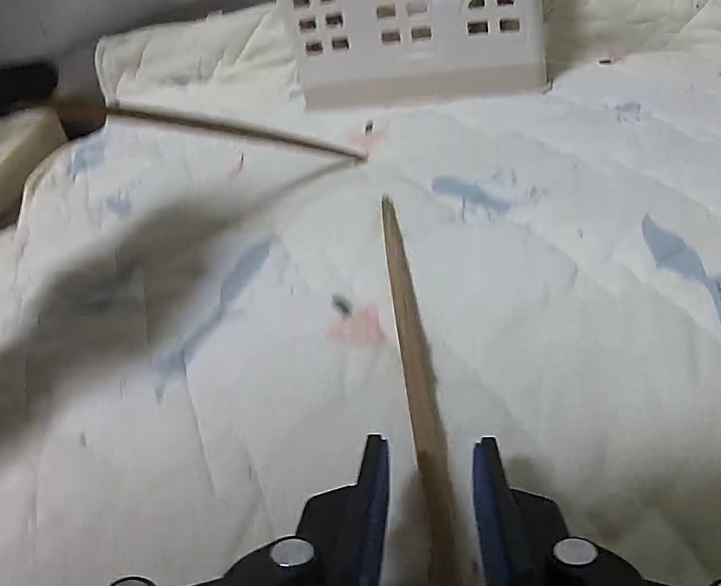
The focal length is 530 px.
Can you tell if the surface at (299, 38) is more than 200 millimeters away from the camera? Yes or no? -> Yes.
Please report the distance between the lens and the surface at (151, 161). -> 41.6 centimeters.
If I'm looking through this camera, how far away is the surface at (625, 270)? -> 18.8 centimeters.
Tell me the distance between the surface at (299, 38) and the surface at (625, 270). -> 30.2 centimeters.
